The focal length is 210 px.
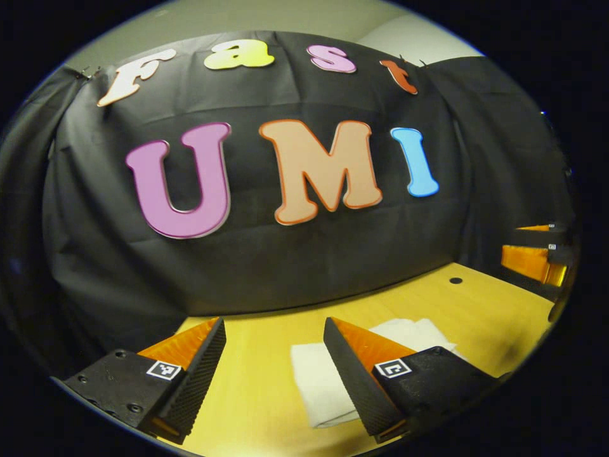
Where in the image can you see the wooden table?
(480, 311)

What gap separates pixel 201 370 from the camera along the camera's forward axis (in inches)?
2.73

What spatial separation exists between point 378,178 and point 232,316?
2.247 feet

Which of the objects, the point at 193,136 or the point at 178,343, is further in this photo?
the point at 193,136

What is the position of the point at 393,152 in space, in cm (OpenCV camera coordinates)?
(30.9, -29.0, 59.7)

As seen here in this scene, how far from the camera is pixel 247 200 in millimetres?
481

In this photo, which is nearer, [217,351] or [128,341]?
[217,351]

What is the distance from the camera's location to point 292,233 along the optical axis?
0.535 meters

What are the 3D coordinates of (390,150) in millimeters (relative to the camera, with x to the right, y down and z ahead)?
(296, -295, 594)

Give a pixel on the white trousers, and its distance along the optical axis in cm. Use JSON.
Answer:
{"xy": [325, 378], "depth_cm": 29.7}

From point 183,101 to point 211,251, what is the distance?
0.496m

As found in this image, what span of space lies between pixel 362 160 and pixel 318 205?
213mm

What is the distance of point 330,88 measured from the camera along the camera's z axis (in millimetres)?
521

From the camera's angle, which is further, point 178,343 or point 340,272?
point 340,272

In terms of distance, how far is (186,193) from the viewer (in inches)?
17.05

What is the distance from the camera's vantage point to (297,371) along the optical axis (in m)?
0.324

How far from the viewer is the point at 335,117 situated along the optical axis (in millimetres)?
527

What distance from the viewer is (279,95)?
0.471m

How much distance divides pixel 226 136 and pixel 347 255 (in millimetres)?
502
